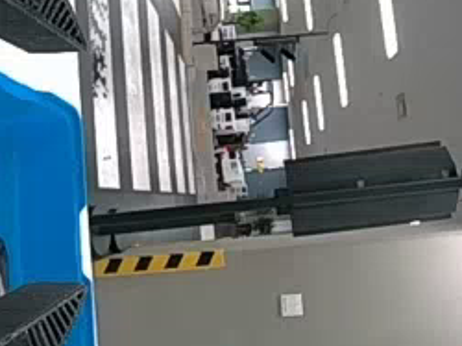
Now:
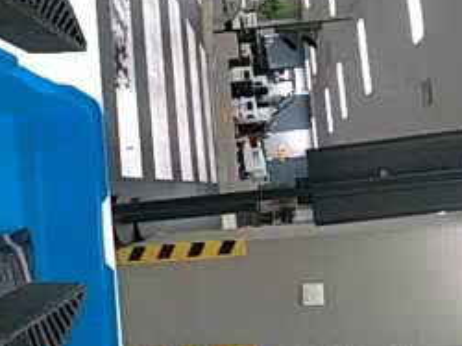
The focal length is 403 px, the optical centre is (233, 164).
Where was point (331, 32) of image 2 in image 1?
[309, 45]
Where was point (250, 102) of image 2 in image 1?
[229, 113]
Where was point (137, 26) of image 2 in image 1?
[116, 36]
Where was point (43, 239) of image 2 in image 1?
[18, 249]
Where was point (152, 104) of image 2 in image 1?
[130, 114]
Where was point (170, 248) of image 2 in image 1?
[148, 260]
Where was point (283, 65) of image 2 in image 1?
[262, 77]
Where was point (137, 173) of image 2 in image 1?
[114, 183]
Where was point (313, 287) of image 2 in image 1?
[291, 298]
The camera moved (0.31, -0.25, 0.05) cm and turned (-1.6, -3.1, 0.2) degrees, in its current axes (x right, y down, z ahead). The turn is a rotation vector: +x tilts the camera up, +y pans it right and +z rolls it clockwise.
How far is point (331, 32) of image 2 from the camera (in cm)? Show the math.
Match in image 1: (309, 45)
Lens distortion: small
Corrected for the turn = (309, 45) rotated by (1.6, 3.1, -0.2) degrees = (332, 31)
Shift in x = 332 − 331 = 1 px, too small to triangulate
Depth by eye ≈ 784.5 cm
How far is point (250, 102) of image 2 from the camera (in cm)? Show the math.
Match in image 1: (229, 113)
Lens distortion: small
Corrected for the turn = (229, 113) rotated by (1.6, 3.1, -0.2) degrees = (251, 101)
Shift in x = 251 − 250 = 1 px, too small to triangulate
Depth by eye ≈ 900.3 cm
